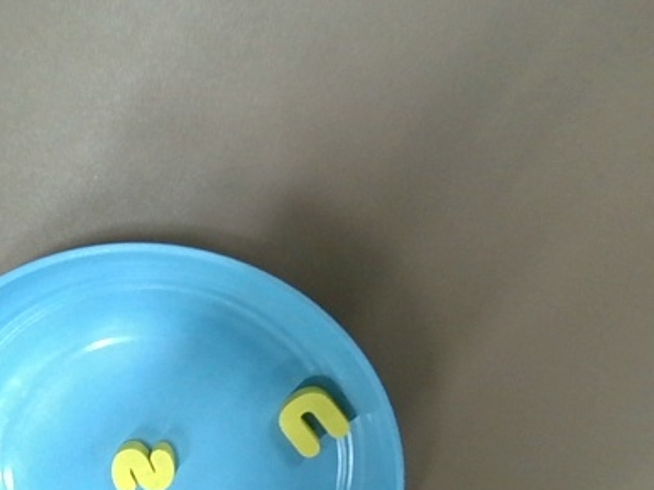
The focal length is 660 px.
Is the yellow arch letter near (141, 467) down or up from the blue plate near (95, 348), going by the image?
down
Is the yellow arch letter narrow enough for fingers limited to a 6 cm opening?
yes
